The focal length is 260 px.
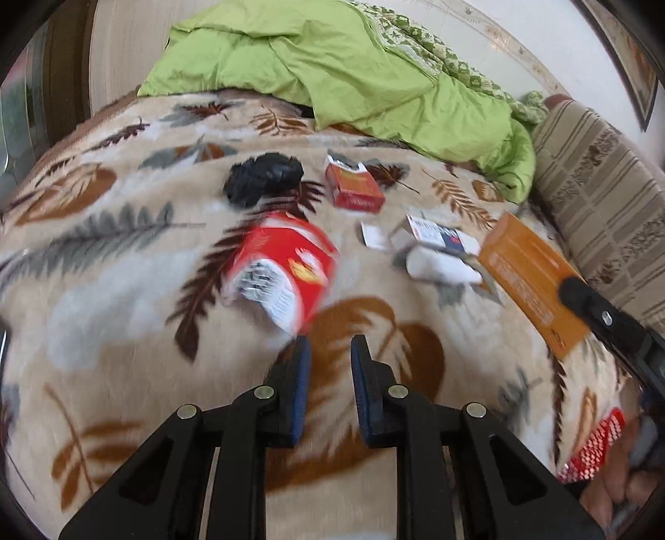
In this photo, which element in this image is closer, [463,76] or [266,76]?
[266,76]

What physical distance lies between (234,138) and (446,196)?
1.168ft

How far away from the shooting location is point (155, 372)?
11.8 cm

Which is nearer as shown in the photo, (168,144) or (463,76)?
(168,144)

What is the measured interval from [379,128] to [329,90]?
0.15m

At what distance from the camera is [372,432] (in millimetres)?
68

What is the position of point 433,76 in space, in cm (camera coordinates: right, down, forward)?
(24.8, -48.8, 44.4)

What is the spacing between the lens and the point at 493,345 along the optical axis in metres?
0.21

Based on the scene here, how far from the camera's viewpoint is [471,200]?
0.43m

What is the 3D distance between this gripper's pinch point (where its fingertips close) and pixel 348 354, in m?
0.04

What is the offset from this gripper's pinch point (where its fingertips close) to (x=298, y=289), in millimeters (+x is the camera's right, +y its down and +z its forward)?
(-21, -27, 29)

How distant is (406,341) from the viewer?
0.19 m

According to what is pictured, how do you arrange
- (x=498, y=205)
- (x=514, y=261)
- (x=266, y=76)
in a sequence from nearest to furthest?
(x=514, y=261)
(x=266, y=76)
(x=498, y=205)

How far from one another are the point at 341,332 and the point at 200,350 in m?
0.10

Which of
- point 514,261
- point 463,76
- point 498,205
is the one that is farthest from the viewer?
point 463,76

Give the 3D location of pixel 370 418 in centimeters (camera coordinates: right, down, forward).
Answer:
(1.3, 4.6, 7.3)

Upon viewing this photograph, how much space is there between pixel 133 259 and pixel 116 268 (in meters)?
0.02

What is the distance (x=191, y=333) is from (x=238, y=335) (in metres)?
0.03

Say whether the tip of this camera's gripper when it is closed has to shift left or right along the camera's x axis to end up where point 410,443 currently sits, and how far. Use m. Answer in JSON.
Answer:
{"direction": "right", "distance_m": 0.022}

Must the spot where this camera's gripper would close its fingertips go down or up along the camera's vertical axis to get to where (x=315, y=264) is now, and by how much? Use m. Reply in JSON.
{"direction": "up", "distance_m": 0.043}

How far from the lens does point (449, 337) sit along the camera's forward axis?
20.3cm

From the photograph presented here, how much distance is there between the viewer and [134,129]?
0.29 m

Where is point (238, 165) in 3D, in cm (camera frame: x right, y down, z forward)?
(-9.1, -10.9, 22.4)

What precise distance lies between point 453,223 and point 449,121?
36.4 centimetres

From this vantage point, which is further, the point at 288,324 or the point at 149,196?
the point at 149,196

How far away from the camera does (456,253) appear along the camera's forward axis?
0.25 metres

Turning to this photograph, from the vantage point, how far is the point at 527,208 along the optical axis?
56.2 centimetres
